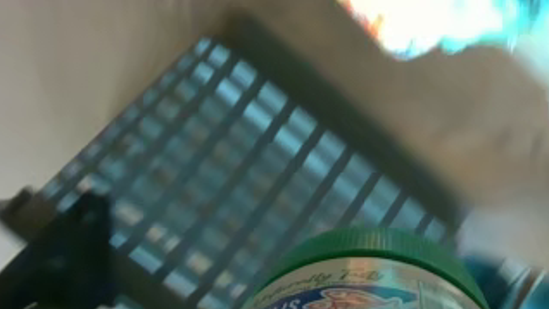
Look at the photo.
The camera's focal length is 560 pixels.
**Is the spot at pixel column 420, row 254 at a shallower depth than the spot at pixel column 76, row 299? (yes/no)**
yes

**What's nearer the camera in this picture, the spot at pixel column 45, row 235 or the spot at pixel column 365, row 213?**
From the camera's viewpoint, the closer of the spot at pixel column 45, row 235 and the spot at pixel column 365, row 213 is the spot at pixel column 45, row 235.

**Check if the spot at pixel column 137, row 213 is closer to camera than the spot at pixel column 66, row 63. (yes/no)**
yes

